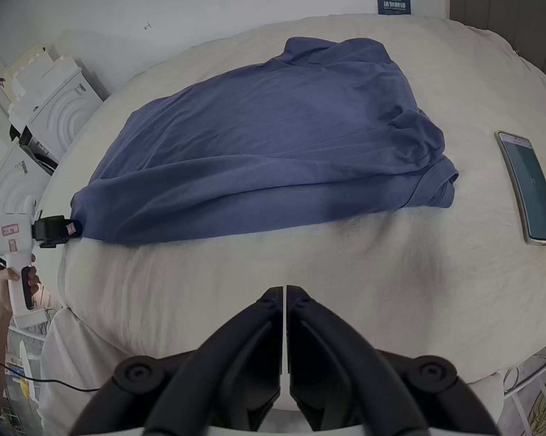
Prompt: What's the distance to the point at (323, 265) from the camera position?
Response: The point at (323, 265) has a depth from the camera of 16.7 centimetres.

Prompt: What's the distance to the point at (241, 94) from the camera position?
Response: The point at (241, 94) has a depth from the camera of 31.9 centimetres.

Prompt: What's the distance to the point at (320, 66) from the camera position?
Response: The point at (320, 66) has a depth from the camera of 28.8 centimetres.

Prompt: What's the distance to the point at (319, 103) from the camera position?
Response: The point at (319, 103) has a depth from the camera of 25.5 centimetres.

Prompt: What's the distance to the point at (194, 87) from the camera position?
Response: The point at (194, 87) has a depth from the camera of 39.1 centimetres.

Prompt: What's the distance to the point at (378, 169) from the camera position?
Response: The point at (378, 169) has a depth from the camera of 17.5 centimetres.

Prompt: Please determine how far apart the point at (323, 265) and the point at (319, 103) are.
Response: As the crow flies, the point at (323, 265) to the point at (319, 103) is 22.0 centimetres.

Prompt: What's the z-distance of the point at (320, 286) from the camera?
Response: By my estimate, the point at (320, 286) is 16.0 centimetres from the camera.

